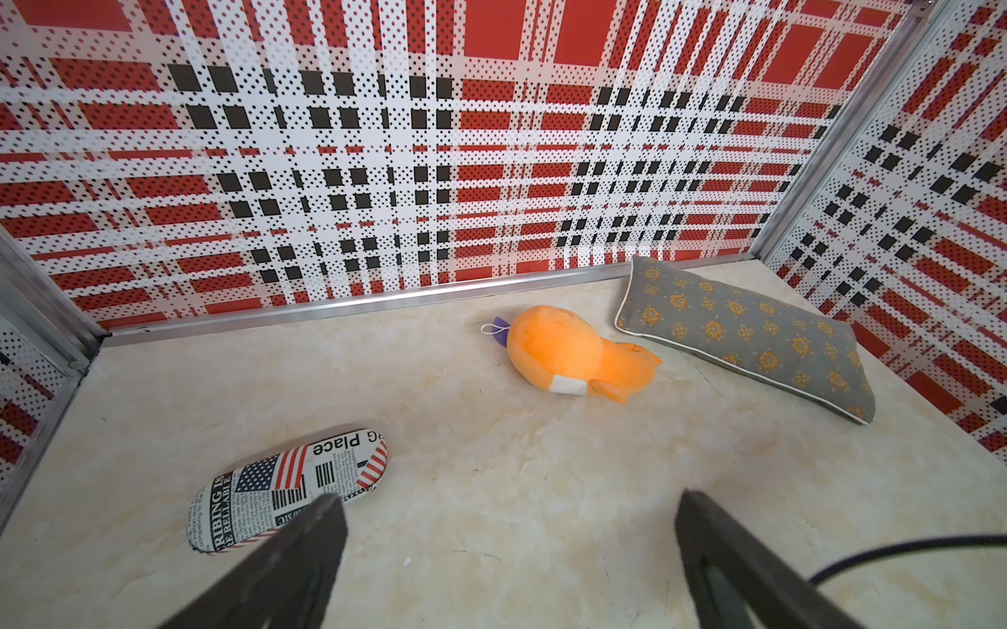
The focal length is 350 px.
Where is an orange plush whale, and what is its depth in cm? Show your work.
Position in the image: (568, 361)
Opposite edges: (509, 327), (638, 391)
Span in the image = sqrt((638 - 509)^2 + (391 - 327)^2) = 144 px
Physical span ≈ 18.2 cm
Distance = focal length * physical span / span in the image = 350 * 18.2 / 144 = 44.2 cm
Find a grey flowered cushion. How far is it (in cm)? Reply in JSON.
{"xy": [750, 333], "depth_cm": 52.5}
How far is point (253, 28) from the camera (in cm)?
32.8
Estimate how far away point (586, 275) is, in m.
0.681
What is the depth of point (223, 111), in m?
0.363
